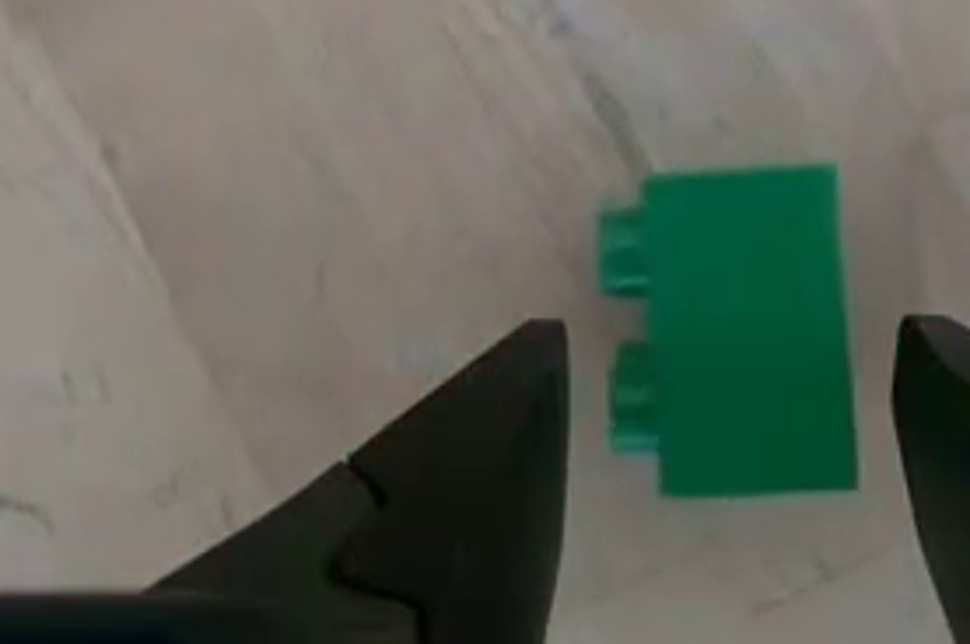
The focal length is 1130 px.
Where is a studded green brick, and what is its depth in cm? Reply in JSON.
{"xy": [730, 327], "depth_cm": 12.1}
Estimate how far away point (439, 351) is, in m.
0.14
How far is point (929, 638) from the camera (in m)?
0.14
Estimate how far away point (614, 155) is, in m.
0.14
